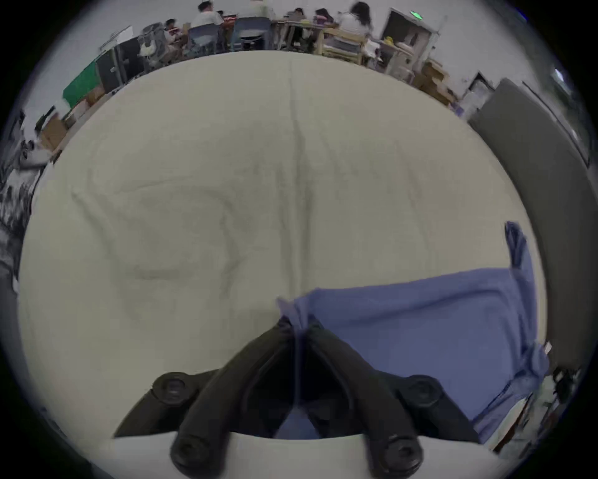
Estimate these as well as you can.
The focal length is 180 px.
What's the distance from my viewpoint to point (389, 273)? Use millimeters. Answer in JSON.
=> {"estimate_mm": 129}
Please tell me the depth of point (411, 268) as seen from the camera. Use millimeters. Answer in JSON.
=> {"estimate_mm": 134}
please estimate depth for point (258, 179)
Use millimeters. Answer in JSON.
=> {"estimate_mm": 149}
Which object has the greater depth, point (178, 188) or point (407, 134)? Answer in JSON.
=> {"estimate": "point (407, 134)"}
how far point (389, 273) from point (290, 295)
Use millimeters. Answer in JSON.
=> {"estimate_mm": 81}
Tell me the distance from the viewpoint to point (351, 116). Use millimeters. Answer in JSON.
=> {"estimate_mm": 224}
